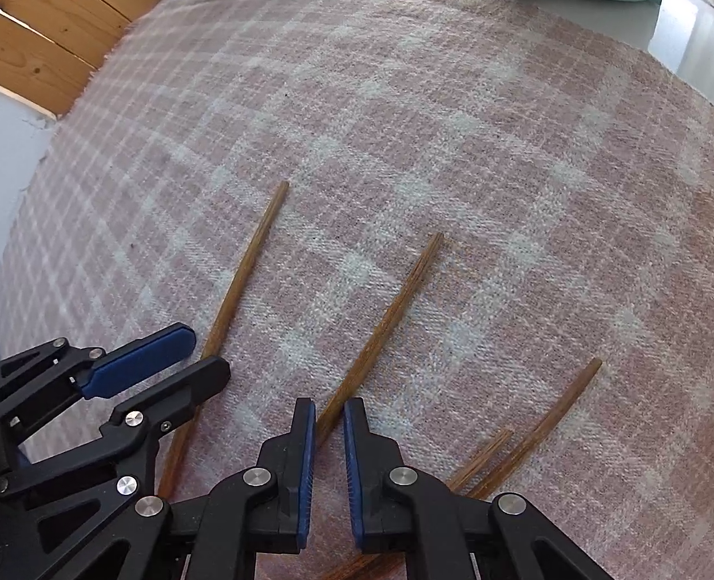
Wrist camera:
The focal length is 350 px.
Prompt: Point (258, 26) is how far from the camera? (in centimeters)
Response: 20.1

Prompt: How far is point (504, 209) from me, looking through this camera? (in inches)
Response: 4.7

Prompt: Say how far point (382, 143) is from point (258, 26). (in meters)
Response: 0.168

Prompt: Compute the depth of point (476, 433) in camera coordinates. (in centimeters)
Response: 10.7

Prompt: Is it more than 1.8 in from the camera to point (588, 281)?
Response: Yes.

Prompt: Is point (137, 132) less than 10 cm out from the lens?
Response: No.

